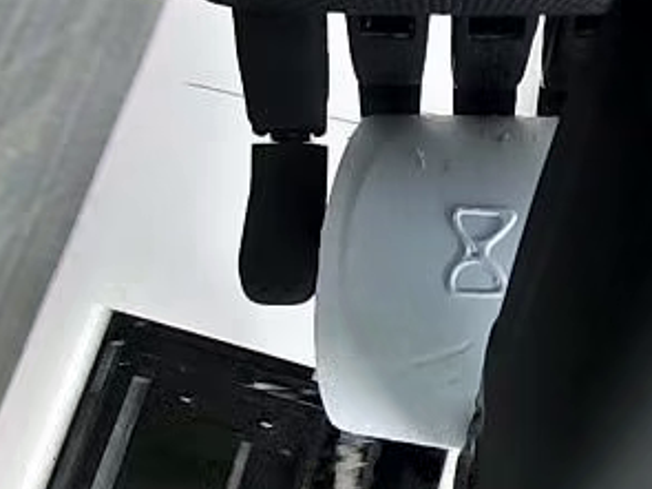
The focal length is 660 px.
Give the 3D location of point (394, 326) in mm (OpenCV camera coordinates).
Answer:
(11, 13, 108)

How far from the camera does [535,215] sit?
2.34 inches

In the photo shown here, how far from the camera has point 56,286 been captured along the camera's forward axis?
118.8cm

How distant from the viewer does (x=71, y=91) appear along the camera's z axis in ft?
3.614

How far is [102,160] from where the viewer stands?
3.962 feet

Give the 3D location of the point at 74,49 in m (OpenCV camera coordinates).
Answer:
(-0.377, -0.301, 1.080)

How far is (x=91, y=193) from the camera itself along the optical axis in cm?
120.3

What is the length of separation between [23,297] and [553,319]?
3.910ft

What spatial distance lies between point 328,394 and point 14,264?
108.3 centimetres

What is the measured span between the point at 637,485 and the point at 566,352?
1.3cm

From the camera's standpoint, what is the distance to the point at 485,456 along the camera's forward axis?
7.2cm

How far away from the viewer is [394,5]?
0.269 ft

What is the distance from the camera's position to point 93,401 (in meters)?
1.130

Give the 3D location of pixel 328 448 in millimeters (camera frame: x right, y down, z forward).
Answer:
(6, 213, 721)

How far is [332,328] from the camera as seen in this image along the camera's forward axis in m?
0.114

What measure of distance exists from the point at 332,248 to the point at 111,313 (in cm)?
109.8
